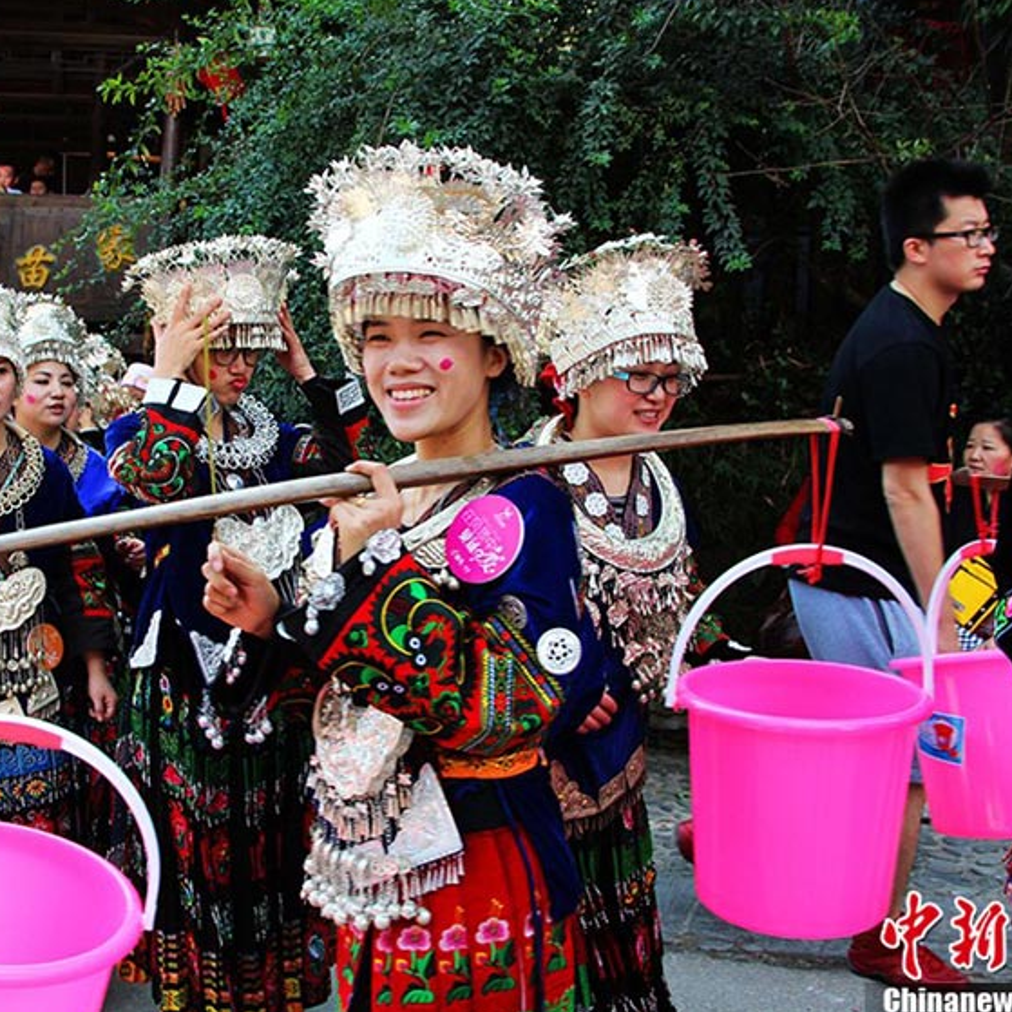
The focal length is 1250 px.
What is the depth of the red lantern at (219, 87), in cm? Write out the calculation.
Edges: (199, 69), (229, 116)
Actual span ≈ 29.8 cm
Apparent span = √((229 - 199)² + (116 - 69)²) = 56 px
Distance = focal length · actual span / apparent span = 1250 · 29.8 / 56 = 665.2 cm
